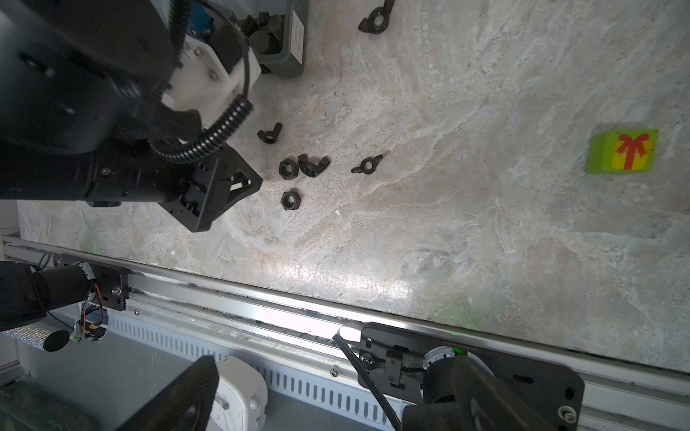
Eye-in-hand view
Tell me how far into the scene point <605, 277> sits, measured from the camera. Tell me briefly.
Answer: 8.2 inches from the camera.
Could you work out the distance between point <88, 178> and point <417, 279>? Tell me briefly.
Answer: Close to 10.8 inches.
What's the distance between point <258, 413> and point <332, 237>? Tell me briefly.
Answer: Estimated: 9.0 inches.
